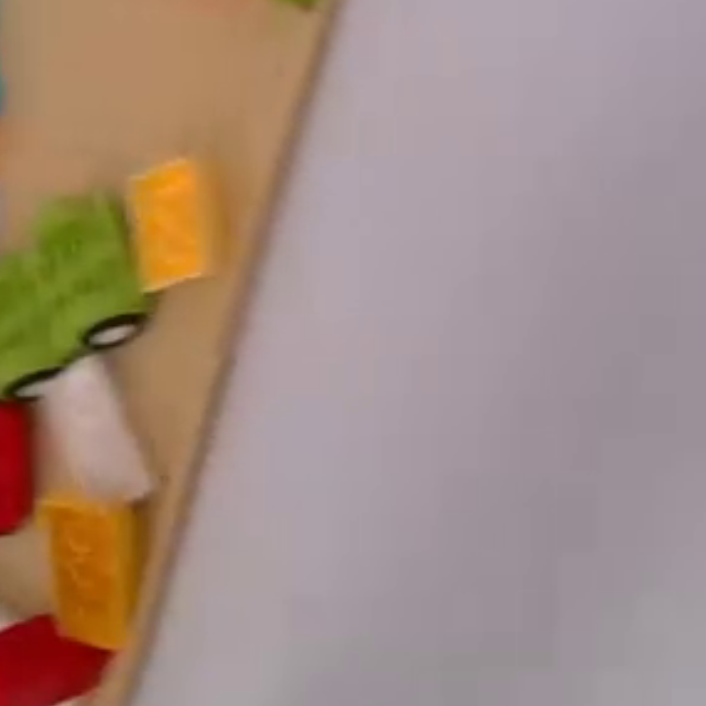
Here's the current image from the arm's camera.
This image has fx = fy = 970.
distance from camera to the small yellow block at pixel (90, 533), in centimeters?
38.6 cm
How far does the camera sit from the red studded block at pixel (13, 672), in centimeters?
37.2 cm
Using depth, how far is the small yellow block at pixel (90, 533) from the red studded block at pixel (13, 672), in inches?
2.3 in
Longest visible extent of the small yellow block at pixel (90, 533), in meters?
0.060 m
